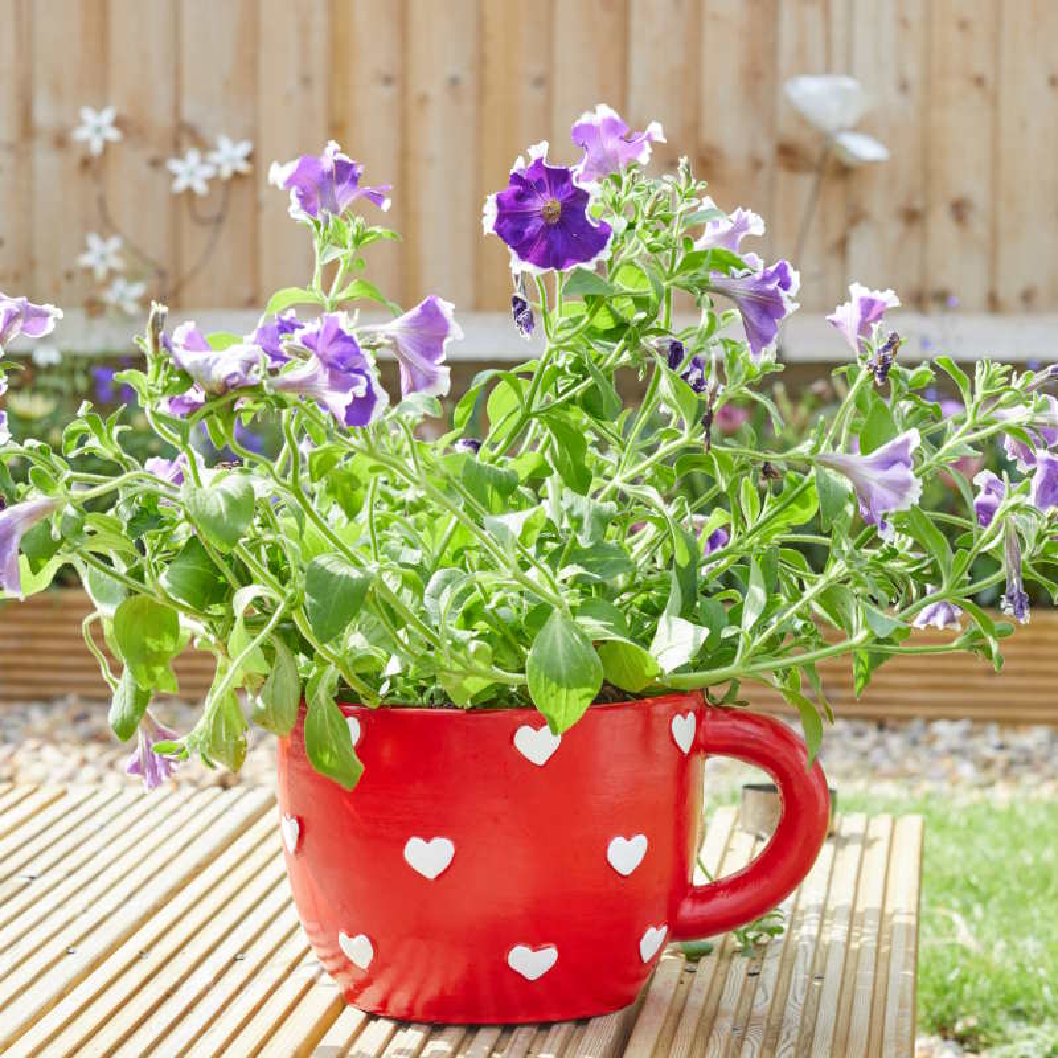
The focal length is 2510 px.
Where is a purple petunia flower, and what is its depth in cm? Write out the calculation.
Position in the image: (545, 217)
Edges: (511, 171), (586, 265)
Apparent span = sqrt((586 - 511)**2 + (265 - 171)**2) = 120 px
Actual span ~ 6.2 cm
Depth = focal length * actual span / apparent span = 2510 * 6.2 / 120 = 129.7 cm
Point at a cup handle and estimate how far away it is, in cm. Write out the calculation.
Position in the image: (782, 844)
Edges: (737, 926), (779, 722)
Apparent span = sqrt((779 - 737)**2 + (926 - 722)**2) = 208 px
Actual span ~ 11.8 cm
Depth = focal length * actual span / apparent span = 2510 * 11.8 / 208 = 142.4 cm
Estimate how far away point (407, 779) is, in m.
1.324
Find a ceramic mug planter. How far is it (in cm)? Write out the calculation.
Position in the image: (529, 852)
Edges: (295, 888), (827, 808)
Apparent span = sqrt((827 - 295)**2 + (888 - 808)**2) = 538 px
Actual span ~ 28.9 cm
Depth = focal length * actual span / apparent span = 2510 * 28.9 / 538 = 134.8 cm
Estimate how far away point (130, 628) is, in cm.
129.7
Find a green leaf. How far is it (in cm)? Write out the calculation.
Position in the image: (562, 672)
Edges: (560, 610), (565, 730)
Apparent span = sqrt((565 - 560)**2 + (730 - 610)**2) = 120 px
Actual span ~ 6.0 cm
Depth = focal length * actual span / apparent span = 2510 * 6.0 / 120 = 125.5 cm
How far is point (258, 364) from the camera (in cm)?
117.7
